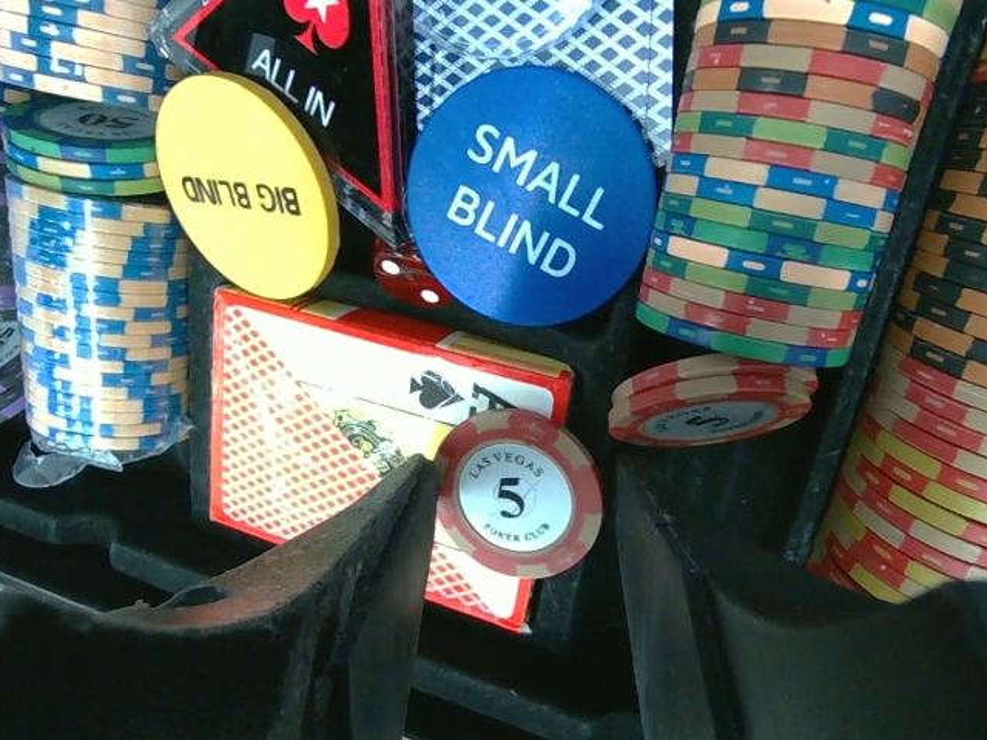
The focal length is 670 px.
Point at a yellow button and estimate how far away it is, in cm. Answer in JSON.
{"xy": [242, 165], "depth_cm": 13.6}
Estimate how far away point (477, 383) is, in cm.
14.4
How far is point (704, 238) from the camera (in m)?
0.11
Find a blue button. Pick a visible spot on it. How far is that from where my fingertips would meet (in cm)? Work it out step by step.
Where the fingertips would meet: pixel (527, 466), depth ≈ 14.9 cm
Blue button: pixel (532, 185), depth ≈ 12.5 cm
Ahead = object depth - fingertip depth = 12.5 - 14.9 = -2.4 cm
Right of the fingertips ≈ 0.2 cm
Down from the fingertips ≈ -5.6 cm
Straight-line distance = √(ahead² + right² + down²) = √((-2.4)² + 0.2² + (-5.6)²) = 6.1 cm
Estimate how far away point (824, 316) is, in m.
0.11
